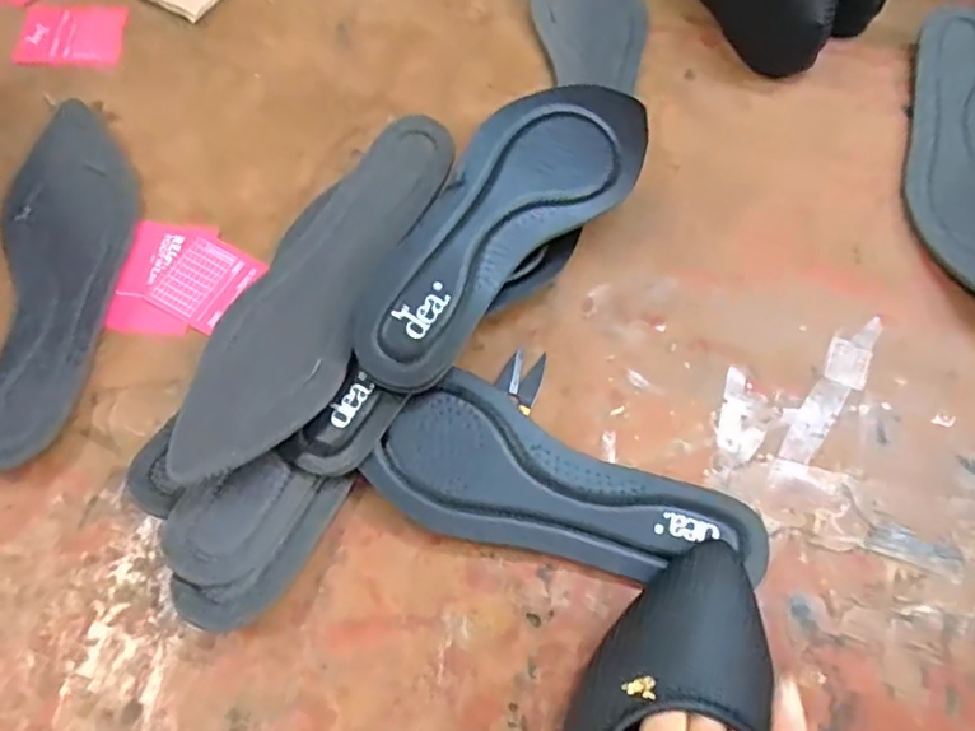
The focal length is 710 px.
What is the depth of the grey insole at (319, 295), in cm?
38.5
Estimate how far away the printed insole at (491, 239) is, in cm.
40.1
